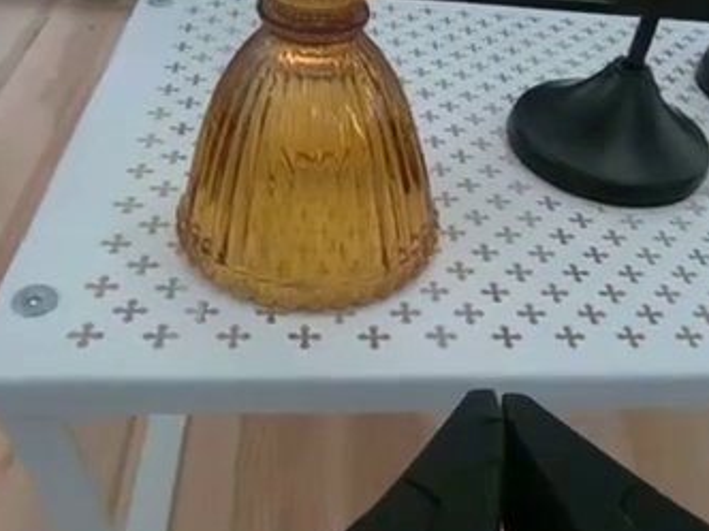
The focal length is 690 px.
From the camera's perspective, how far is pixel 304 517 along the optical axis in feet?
0.884

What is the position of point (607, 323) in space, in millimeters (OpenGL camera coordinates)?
(64, -14, -169)

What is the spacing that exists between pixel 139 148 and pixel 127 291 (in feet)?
0.200

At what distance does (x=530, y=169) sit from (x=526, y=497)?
0.154m

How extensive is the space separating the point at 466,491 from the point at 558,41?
26.1 centimetres

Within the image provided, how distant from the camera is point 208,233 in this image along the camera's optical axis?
170 mm

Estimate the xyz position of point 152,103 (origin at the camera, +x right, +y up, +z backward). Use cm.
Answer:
(-6.4, 5.2, -23.4)

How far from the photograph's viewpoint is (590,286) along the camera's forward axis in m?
0.178

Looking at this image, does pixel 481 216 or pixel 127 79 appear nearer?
pixel 481 216

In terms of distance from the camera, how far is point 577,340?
0.537 feet

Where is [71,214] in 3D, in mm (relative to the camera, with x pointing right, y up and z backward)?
(-73, 13, -191)

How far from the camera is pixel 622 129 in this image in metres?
0.208

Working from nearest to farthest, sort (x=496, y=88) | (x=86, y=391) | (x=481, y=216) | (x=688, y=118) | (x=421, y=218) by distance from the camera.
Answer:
(x=86, y=391) < (x=421, y=218) < (x=481, y=216) < (x=688, y=118) < (x=496, y=88)

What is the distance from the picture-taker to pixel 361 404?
157mm

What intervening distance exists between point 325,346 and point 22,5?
0.545 metres

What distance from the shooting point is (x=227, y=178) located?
163mm

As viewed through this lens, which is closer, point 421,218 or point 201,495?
point 421,218

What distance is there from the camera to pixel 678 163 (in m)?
0.208

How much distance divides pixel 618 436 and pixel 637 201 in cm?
14.1

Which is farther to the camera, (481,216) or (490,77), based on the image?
(490,77)

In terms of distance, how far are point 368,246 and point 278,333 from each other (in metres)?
0.029

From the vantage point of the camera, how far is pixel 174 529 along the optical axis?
0.870 feet

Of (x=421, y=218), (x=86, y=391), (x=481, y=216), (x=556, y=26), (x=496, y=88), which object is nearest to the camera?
(x=86, y=391)
